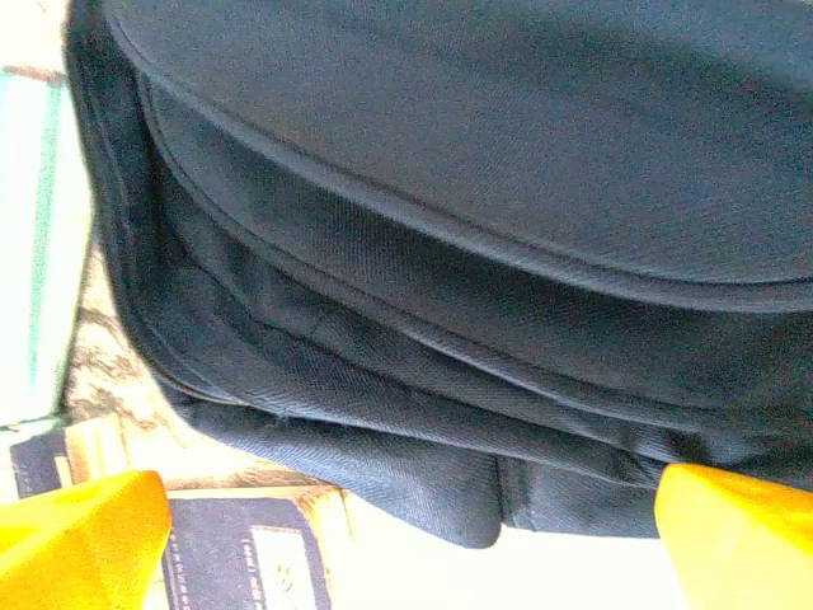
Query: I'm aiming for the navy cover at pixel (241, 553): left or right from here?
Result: left
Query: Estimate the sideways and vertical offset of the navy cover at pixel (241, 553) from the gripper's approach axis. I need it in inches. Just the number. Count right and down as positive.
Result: [-3.2, 5.4]
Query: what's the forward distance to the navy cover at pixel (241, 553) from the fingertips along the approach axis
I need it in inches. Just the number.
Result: 3.7
